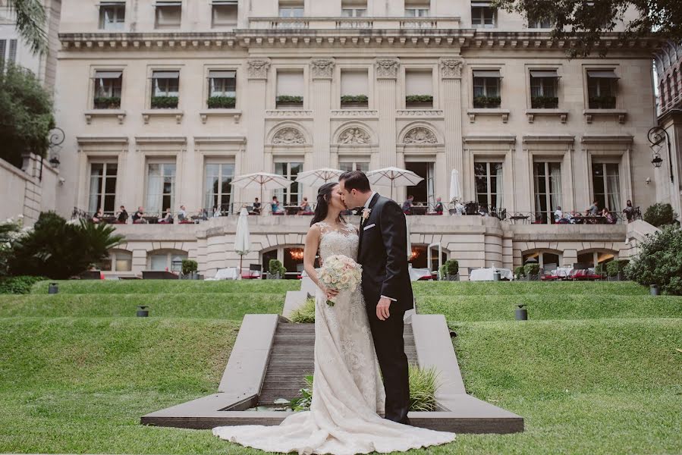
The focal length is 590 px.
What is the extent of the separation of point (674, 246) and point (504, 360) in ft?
29.2

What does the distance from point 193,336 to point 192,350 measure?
1.66ft

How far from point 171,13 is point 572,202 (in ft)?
73.4

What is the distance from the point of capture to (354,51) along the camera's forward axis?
2889 centimetres

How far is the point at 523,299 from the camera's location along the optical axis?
13.9 m

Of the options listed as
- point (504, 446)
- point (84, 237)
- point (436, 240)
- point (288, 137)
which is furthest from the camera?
point (288, 137)

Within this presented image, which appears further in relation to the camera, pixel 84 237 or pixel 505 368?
pixel 84 237

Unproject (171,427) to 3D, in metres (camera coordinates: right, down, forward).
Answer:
(-1.59, 1.87, 5.48)

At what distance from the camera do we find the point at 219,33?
2877cm

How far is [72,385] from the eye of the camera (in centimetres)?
877

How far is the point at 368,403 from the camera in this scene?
5.28 metres

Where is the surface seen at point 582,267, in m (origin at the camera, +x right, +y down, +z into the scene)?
(8.68, 1.43, 21.05)

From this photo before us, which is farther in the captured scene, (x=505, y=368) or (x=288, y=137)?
(x=288, y=137)

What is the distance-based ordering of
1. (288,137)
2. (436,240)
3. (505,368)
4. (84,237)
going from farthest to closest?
(288,137)
(436,240)
(84,237)
(505,368)

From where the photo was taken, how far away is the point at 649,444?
4.75 meters

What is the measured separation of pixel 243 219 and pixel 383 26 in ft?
46.5

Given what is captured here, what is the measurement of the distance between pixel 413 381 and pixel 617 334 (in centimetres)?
546

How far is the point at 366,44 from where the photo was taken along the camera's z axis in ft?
94.5

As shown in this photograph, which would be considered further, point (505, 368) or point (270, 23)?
point (270, 23)

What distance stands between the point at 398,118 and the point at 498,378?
20956 millimetres

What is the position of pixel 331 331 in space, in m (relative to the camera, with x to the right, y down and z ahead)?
(-0.09, 0.95, 5.35)

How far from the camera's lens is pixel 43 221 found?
19.2m

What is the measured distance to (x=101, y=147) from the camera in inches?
1136
